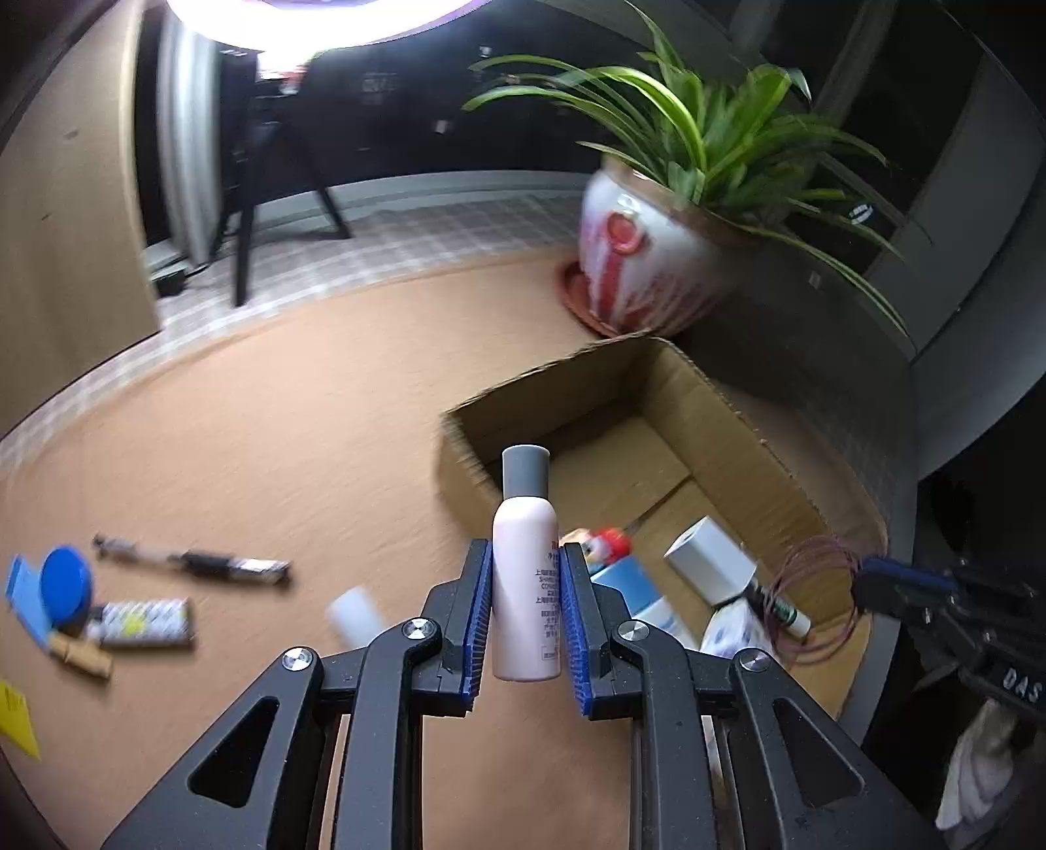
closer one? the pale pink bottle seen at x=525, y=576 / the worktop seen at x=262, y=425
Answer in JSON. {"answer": "pale pink bottle"}
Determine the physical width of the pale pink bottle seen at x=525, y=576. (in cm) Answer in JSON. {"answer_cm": 1.8}
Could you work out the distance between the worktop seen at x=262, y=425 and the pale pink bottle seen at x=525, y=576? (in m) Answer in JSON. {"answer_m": 0.203}
